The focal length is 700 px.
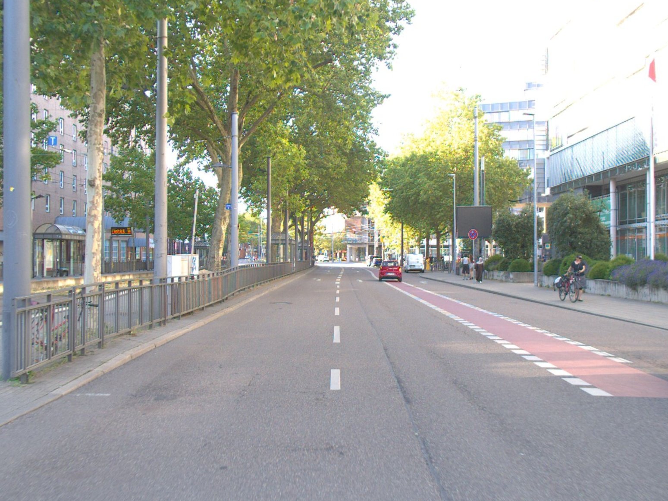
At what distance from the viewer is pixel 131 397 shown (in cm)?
747

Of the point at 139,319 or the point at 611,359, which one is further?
the point at 139,319

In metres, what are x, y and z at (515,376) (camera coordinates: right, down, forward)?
(2.38, 1.57, 9.18)

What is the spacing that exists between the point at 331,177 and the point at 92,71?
4521 centimetres

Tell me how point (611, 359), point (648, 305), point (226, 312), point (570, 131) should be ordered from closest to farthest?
1. point (611, 359)
2. point (226, 312)
3. point (648, 305)
4. point (570, 131)

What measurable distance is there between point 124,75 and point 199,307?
7.56 metres

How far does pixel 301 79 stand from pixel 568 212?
2351 centimetres

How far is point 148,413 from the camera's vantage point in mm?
6688

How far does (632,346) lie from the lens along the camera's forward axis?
12671 mm

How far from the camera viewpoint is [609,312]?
2043 cm

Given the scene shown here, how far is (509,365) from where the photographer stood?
32.9 ft

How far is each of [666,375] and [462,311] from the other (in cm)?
1118

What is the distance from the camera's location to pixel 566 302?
24984 millimetres

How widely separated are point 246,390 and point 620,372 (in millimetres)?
5161

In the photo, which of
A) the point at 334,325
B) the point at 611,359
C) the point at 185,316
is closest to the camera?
the point at 611,359

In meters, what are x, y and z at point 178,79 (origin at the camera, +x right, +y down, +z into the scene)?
(-2.98, -3.12, 13.28)

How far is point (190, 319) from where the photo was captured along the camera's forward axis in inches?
626

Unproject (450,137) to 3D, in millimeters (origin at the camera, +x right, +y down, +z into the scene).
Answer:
(13124, -12139, 78687)

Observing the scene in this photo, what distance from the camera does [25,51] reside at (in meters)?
8.39

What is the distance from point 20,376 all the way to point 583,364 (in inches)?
299

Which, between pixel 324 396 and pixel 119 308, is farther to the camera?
pixel 119 308

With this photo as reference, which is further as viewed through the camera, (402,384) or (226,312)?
(226,312)

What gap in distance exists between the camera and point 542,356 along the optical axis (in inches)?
434
